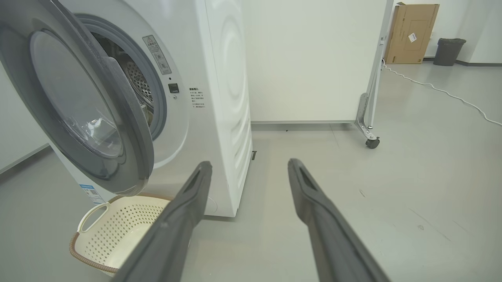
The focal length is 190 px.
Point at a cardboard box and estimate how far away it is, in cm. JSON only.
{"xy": [411, 33], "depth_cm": 217.0}
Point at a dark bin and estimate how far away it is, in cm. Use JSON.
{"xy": [449, 51], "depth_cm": 231.0}
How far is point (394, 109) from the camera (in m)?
1.329
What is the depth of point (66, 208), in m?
0.798
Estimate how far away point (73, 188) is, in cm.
90.7
